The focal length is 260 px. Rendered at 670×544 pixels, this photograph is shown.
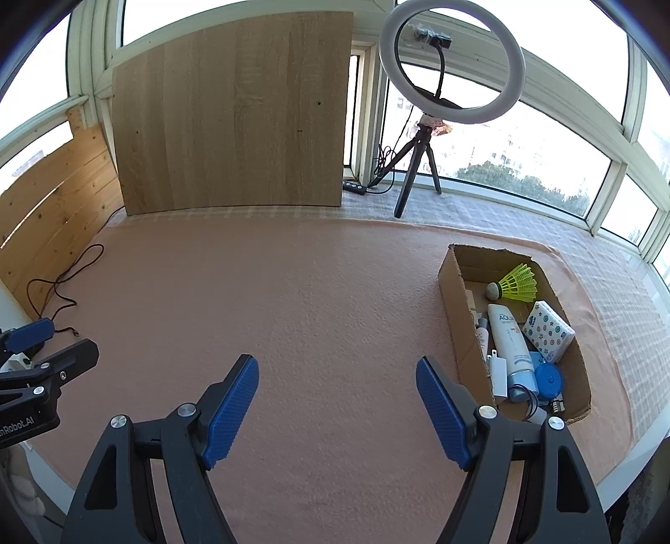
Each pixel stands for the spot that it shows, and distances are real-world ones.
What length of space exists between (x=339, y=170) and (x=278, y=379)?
38.1 centimetres

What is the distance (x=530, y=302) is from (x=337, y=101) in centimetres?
47.2

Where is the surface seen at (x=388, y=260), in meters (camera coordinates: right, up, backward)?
(0.081, 0.046, -0.395)

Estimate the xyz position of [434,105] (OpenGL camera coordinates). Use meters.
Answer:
(0.176, 0.333, -0.352)

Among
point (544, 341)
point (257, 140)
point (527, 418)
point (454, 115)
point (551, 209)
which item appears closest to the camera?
point (527, 418)

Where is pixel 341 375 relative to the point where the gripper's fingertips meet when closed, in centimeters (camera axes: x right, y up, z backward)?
(0.4, -5.6, -14.1)

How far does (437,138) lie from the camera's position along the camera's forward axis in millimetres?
530

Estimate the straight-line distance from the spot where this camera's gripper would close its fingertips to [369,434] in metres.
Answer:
0.149

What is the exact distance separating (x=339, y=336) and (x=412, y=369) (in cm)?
9.4

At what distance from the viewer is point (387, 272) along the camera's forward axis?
1.240ft

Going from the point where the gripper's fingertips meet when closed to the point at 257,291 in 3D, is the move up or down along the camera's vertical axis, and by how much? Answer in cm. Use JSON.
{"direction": "up", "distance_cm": 3.5}

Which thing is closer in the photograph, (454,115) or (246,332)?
(246,332)

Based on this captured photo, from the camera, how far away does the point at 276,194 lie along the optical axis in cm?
48.4

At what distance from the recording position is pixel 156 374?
0.816 feet

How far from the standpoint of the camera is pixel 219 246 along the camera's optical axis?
15.97 inches

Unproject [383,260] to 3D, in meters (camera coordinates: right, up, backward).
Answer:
(0.073, 0.046, -0.395)

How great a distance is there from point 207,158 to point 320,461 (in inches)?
21.33

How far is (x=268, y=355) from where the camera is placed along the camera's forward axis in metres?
0.282

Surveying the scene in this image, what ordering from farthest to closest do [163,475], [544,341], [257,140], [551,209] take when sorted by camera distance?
[551,209] > [257,140] > [544,341] > [163,475]

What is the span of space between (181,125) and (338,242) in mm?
411

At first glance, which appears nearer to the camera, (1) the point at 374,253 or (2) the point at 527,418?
(2) the point at 527,418

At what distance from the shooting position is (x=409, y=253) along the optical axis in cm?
41.1

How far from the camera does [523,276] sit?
0.308 m

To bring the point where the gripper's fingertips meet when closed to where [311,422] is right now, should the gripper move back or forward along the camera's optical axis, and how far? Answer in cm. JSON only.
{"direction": "forward", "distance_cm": 10.5}

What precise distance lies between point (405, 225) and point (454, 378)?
0.295m

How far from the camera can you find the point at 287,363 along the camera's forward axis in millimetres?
277

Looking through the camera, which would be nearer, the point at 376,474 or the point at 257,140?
the point at 376,474
